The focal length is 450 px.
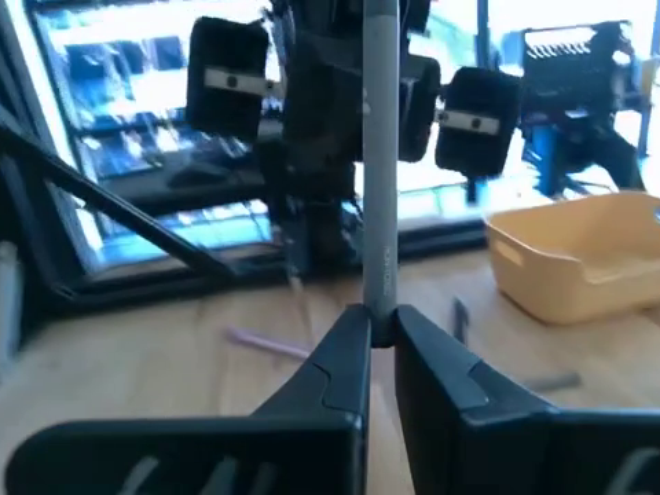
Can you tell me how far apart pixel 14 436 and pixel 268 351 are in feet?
0.706

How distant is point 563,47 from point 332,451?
8.293 feet

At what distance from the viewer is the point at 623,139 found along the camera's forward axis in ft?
8.573

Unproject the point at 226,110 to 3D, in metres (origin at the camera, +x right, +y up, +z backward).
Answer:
(-0.056, 0.075, -0.245)

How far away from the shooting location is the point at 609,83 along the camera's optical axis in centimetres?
215.8

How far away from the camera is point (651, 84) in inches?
94.42

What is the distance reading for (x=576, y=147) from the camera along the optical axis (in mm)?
2759

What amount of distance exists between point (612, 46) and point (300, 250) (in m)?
2.278

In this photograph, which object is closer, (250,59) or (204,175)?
(250,59)

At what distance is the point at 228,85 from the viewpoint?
0.794ft

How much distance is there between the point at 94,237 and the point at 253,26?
491 millimetres

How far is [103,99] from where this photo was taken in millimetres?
2764

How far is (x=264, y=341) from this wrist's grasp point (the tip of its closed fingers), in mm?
353

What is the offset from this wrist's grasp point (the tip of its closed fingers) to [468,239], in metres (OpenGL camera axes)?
(0.173, 0.029, -0.489)

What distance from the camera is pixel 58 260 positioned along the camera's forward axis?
1.815 ft

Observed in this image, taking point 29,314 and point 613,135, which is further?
point 613,135

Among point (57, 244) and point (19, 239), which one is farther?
point (57, 244)

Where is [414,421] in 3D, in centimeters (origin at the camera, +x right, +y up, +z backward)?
(1.5, -3.1, -7.8)

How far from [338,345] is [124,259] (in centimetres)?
65.6

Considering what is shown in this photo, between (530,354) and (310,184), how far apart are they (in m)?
0.298

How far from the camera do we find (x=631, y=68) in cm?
234.1

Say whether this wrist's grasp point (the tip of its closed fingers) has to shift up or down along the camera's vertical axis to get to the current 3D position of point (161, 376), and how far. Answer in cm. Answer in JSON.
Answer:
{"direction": "down", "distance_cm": 10.1}

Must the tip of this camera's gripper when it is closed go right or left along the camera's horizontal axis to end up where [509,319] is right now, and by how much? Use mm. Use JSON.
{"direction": "right", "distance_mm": 165}

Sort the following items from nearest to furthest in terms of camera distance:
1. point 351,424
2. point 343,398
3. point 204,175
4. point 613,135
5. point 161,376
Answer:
point 351,424
point 343,398
point 161,376
point 204,175
point 613,135

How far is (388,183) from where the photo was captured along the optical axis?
0.323 ft

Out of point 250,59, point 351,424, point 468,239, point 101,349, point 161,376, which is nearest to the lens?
point 351,424

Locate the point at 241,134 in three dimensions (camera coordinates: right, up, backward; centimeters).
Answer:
(-4.9, 6.3, -24.9)
